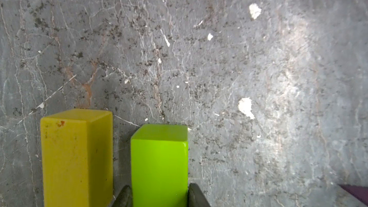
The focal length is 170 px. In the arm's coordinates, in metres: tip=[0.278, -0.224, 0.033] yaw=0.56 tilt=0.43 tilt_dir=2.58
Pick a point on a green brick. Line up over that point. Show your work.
Green brick: pixel (158, 160)
Going straight down, the gripper lands at: (159, 196)
Error right in the picture ≈ 0.002 m
Error up in the picture ≈ 0.024 m
Picture right, in the arm's axes = (cos(yaw), sin(yaw)) = (cos(0.56), sin(0.56)) = (0.847, 0.531)
Picture up, in the arm's axes = (-sin(yaw), cos(yaw)) = (-0.531, 0.847)
Move = error right × picture right + error up × picture up = 0.002 × (0.847, 0.531) + 0.024 × (-0.531, 0.847) = (-0.011, 0.021) m
Target = tip + move = (0.278, -0.224) + (-0.011, 0.021) = (0.267, -0.203) m
Length of the move = √((-0.011)² + 0.021²) = 0.024 m
Lined up before moving (within 0.02 m)? 0.024 ≥ 0.02, so no
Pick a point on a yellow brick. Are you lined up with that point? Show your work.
Yellow brick: pixel (76, 168)
Going straight down, the gripper lands at: (159, 196)
Error right in the picture ≈ -0.043 m
Error up in the picture ≈ 0.016 m
Picture right, in the arm's axes = (cos(yaw), sin(yaw)) = (cos(0.56), sin(0.56)) = (0.847, 0.531)
Picture up, in the arm's axes = (-sin(yaw), cos(yaw)) = (-0.531, 0.847)
Move = error right × picture right + error up × picture up = -0.043 × (0.847, 0.531) + 0.016 × (-0.531, 0.847) = (-0.045, -0.009) m
Target = tip + move = (0.278, -0.224) + (-0.045, -0.009) = (0.233, -0.233) m
Length of the move = √((-0.045)² + (-0.009)²) = 0.046 m
Lined up (within 0.02 m)? 0.046 ≥ 0.02, so no
